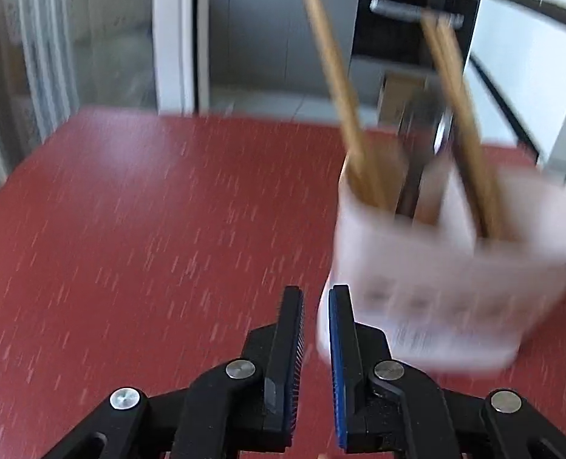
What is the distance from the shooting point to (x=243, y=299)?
0.966 ft

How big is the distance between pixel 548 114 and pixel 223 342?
679 millimetres

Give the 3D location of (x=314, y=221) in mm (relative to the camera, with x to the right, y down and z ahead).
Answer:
(31, -8, 370)

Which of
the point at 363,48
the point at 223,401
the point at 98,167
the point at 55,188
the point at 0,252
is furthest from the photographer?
the point at 363,48

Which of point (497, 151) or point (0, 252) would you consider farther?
point (497, 151)

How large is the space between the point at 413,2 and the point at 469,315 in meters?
1.81

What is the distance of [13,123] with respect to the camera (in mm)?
812

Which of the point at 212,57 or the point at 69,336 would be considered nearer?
the point at 69,336

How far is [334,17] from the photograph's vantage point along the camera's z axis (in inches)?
65.14

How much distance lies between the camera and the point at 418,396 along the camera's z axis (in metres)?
0.07

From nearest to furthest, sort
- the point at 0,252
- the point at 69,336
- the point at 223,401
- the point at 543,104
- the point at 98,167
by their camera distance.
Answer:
the point at 223,401 → the point at 69,336 → the point at 0,252 → the point at 98,167 → the point at 543,104

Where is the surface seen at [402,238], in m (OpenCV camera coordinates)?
(0.055, 0.005, 0.166)

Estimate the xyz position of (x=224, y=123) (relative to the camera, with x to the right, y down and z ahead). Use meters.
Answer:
(-0.086, -0.151, 0.522)

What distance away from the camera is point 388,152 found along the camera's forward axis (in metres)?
0.21

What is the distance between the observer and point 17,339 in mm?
243

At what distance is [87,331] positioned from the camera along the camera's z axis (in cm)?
25.9

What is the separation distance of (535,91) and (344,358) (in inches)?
31.08

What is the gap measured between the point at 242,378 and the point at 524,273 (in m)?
0.16

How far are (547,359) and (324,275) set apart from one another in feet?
0.69

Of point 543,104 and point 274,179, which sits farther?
point 543,104

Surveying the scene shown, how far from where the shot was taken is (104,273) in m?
0.30

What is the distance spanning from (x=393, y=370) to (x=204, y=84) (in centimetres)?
61.1

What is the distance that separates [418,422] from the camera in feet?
0.20
